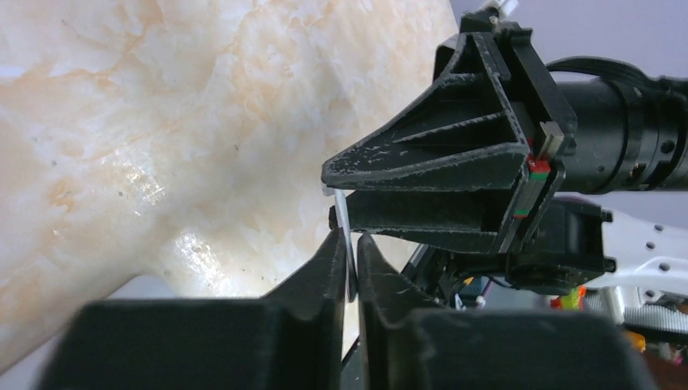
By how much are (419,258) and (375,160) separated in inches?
9.85

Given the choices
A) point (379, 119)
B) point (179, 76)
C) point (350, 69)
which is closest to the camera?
point (179, 76)

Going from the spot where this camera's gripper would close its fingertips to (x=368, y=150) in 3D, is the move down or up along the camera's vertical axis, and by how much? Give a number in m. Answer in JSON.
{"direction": "up", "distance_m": 0.039}

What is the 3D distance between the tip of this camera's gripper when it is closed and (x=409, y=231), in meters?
0.04

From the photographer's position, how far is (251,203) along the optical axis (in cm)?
23.5

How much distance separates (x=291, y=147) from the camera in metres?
0.27

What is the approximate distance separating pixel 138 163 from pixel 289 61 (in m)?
0.14

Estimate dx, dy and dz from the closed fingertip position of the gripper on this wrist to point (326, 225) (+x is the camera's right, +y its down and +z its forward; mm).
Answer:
(-19, 5, 135)

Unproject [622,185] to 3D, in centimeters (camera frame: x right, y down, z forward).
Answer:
(13.4, -0.5, 17.0)

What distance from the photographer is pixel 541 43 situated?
52.3 cm

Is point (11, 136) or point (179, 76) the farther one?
point (179, 76)

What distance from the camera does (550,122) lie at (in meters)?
0.14

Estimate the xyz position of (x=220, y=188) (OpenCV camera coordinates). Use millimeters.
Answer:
(-81, -4, 220)

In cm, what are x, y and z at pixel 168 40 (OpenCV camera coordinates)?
(-10.6, -9.0, 20.3)

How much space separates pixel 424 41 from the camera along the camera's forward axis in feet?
1.42

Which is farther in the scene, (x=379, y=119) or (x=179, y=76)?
(x=379, y=119)

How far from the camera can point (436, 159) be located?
0.14 meters

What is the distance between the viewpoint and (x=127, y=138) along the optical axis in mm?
184

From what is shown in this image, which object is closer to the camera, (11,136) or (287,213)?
(11,136)

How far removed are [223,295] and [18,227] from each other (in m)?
0.10

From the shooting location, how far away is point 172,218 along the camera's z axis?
19.7 centimetres

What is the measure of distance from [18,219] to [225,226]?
96 millimetres

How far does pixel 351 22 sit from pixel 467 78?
19.8cm

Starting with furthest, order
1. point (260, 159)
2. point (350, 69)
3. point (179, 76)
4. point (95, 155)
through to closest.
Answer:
point (350, 69) > point (260, 159) > point (179, 76) > point (95, 155)

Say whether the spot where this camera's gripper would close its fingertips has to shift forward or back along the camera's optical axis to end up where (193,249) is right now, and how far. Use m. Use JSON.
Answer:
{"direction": "forward", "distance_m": 0.055}

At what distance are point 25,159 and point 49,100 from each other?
2.9 centimetres

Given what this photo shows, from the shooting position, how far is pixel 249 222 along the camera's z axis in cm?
23.3
